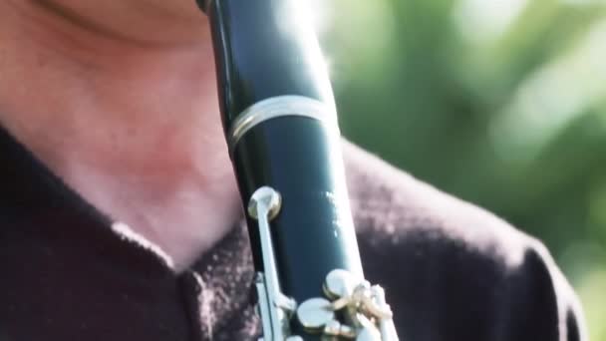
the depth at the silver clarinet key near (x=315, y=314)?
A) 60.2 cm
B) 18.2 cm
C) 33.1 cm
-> A
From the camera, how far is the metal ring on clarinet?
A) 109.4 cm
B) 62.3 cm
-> B
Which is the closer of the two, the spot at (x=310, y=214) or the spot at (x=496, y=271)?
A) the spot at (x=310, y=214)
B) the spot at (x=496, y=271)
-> A
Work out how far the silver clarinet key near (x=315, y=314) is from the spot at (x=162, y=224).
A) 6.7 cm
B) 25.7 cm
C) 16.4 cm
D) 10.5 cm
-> C
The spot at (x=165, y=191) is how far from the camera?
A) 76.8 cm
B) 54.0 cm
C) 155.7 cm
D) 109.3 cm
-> A
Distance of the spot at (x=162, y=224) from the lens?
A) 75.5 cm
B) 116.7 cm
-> A
